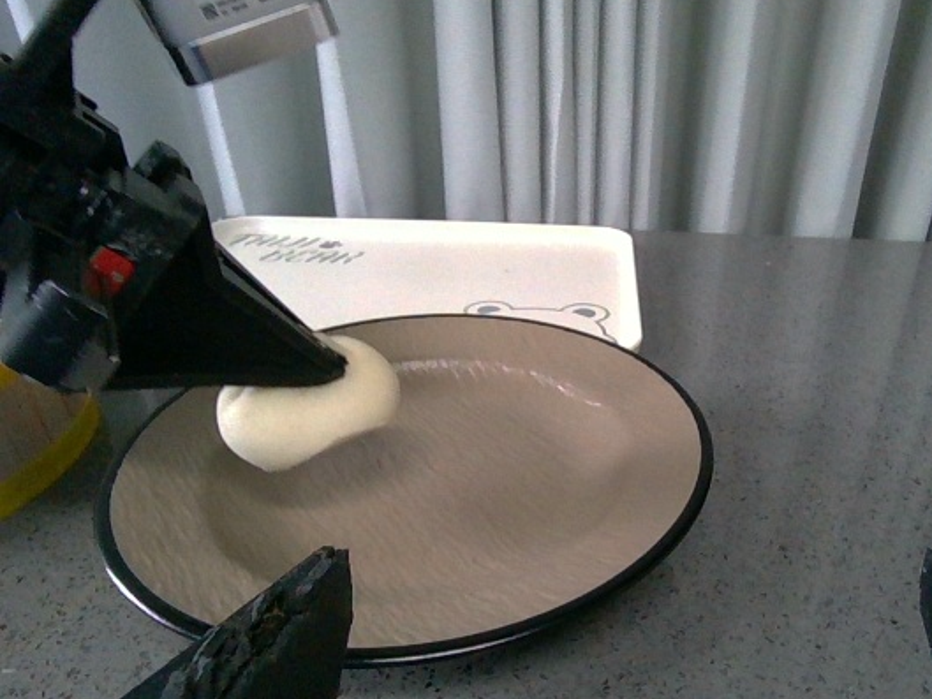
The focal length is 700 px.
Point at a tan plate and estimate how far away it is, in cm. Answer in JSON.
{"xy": [538, 469], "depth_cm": 30.2}
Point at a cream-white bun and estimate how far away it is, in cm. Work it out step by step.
Position in the image: (275, 428)
Opposite edges: (225, 440), (387, 364)
Span in pixels = √((387 − 225)² + (440 − 364)²) = 179 px
Actual span ≈ 6.4 cm
Depth = focal length × actual span ÷ span in pixels = 700 × 6.4 ÷ 179 = 25.0 cm
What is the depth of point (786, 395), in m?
0.408
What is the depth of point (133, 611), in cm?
25.5
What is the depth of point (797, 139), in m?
0.674
